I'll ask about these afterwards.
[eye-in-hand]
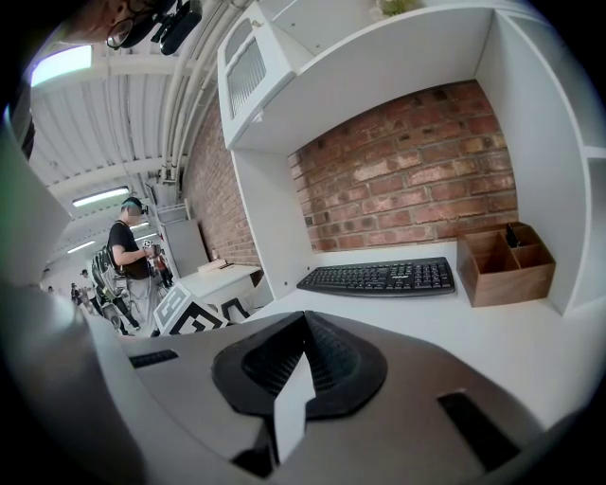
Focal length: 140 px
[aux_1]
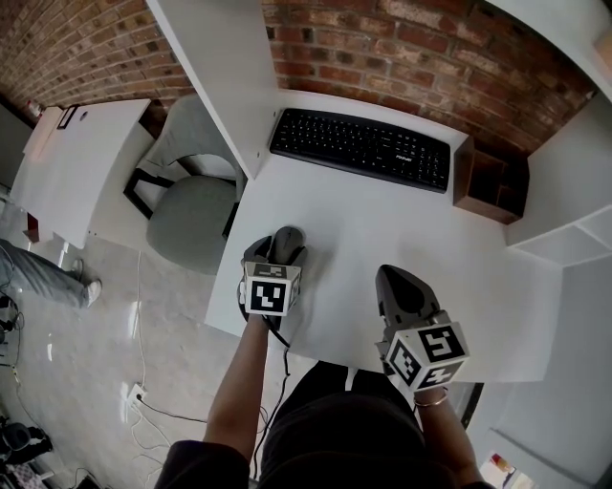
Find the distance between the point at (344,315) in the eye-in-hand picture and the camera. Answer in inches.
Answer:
11.7
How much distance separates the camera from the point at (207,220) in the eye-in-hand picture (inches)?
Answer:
67.5
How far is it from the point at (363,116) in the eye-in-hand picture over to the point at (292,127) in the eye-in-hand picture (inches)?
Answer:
10.2
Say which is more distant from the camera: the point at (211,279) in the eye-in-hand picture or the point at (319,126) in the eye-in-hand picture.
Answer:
point at (211,279) in the eye-in-hand picture
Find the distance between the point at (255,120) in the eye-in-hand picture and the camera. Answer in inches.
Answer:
10.9
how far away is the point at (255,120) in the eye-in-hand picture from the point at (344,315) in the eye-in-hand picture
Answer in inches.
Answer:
20.0
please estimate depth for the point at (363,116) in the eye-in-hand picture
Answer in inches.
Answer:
15.1
